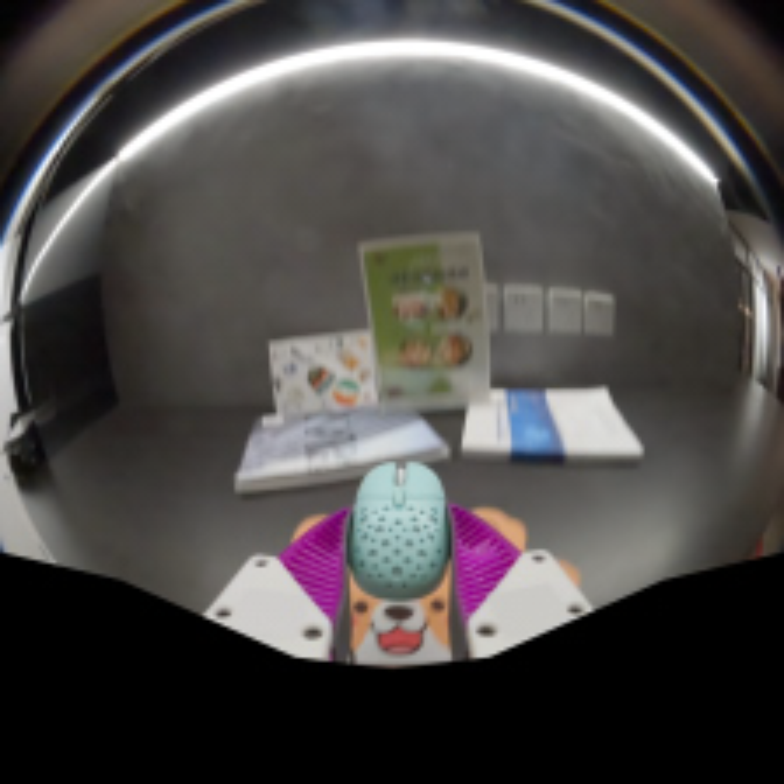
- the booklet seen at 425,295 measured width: 21 cm
